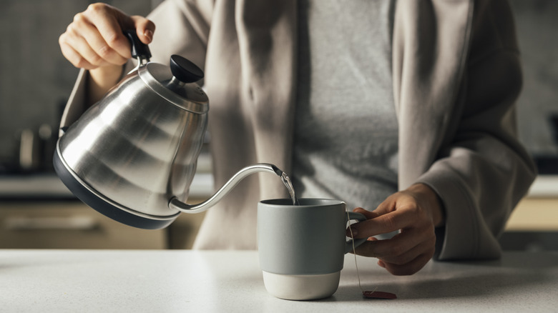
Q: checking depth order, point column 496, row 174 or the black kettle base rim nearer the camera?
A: the black kettle base rim
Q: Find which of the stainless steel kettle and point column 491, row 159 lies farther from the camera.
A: point column 491, row 159
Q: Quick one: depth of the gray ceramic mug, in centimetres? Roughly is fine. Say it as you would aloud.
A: seventy-one centimetres
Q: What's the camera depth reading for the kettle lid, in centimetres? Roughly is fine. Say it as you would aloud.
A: seventy-seven centimetres
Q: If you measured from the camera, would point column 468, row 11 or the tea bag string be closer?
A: the tea bag string
